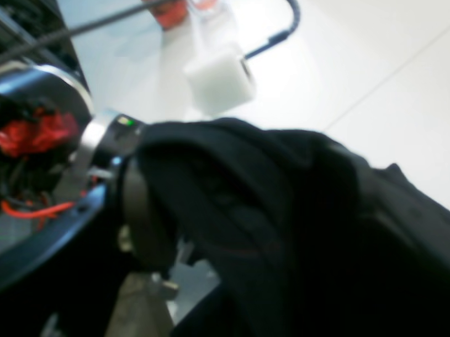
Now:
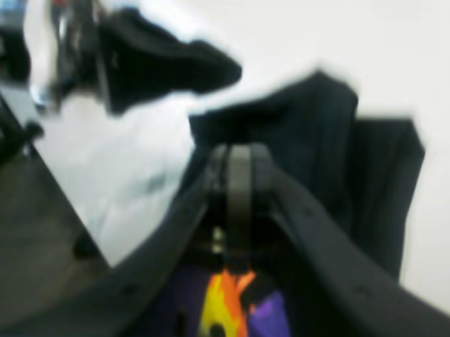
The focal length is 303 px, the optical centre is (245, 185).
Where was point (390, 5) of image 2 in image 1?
out of view
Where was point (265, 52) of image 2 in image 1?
[437, 96]
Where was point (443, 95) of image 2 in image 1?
out of view
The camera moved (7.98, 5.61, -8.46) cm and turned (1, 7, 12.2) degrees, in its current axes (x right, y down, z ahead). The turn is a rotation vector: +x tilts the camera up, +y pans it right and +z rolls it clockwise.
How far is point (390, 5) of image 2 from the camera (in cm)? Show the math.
Same point in image 1: out of view, so can't triangulate
Depth by eye ≈ 28.9 cm
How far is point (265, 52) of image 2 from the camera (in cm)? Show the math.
Same point in image 1: (437, 96)
Lens distortion: small
Corrected for the turn = (437, 96) rotated by (-1, -7, -12.2) degrees = (368, 75)
Parallax in x = 368 - 265 = 103 px
Pixels from centre = 368 - 245 = 123 px
Depth = (focal length * move right - pixels from centre * move ahead) / parallax = (303 * 7.98 - 123 * (-8.46)) / 103 = (2417.94 - (-1040.58)) / 103 = 3458.52 / 103 = 33.6 cm
